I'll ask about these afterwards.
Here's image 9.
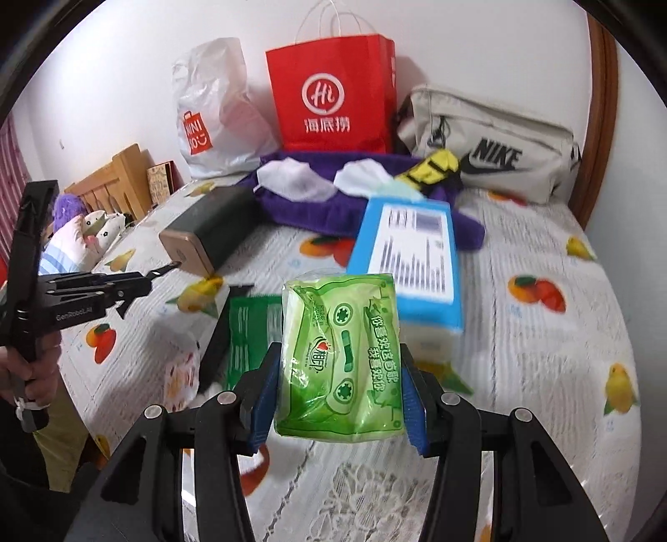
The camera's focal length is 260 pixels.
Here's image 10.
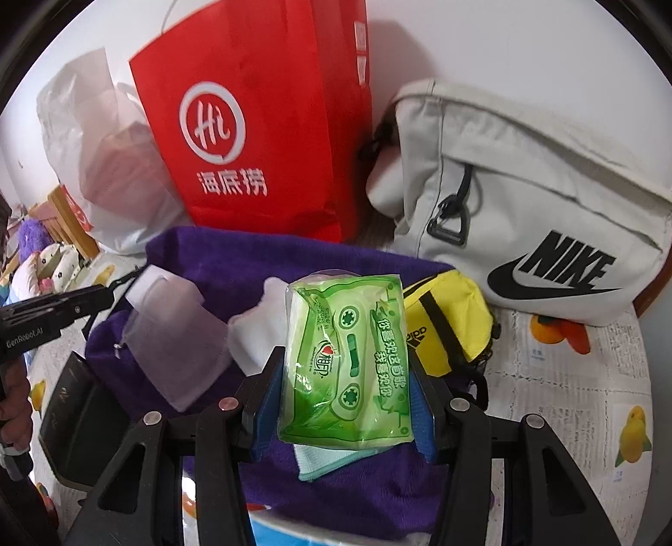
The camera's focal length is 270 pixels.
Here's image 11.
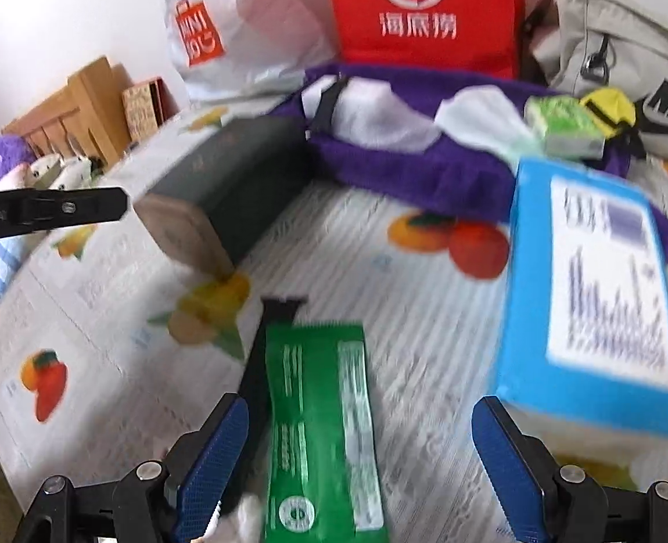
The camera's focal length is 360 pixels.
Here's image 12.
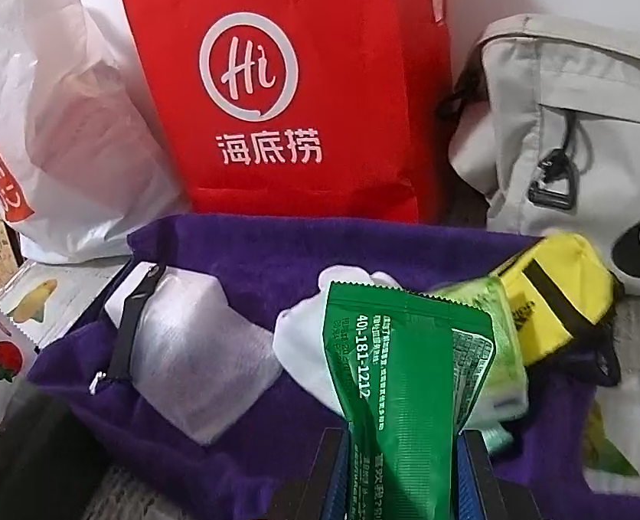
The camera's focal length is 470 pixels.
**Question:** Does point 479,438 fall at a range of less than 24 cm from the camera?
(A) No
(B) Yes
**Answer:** B

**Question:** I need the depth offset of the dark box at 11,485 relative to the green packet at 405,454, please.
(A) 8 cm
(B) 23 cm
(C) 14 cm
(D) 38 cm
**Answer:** A

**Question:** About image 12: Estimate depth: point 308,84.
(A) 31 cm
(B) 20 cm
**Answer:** A

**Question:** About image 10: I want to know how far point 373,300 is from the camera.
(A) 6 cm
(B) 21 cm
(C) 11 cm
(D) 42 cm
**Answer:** C

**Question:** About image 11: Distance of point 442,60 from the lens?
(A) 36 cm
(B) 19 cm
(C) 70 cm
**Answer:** A

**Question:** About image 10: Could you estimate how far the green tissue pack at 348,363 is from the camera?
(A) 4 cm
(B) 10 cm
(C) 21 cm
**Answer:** B

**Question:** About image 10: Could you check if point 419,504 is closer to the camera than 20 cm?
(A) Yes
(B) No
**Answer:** A

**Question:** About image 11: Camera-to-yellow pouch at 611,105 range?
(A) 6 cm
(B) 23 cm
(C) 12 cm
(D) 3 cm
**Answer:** B

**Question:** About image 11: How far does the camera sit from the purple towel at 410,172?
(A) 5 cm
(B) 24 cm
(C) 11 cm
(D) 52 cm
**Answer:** B

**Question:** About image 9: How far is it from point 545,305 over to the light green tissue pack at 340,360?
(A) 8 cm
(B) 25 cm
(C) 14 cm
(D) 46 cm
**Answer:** B

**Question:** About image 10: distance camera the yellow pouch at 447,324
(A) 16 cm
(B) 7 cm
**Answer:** A

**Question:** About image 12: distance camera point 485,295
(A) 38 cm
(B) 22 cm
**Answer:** B

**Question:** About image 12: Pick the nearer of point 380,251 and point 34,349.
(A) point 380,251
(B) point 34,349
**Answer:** B

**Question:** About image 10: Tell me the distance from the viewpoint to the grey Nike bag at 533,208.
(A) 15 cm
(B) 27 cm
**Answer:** A

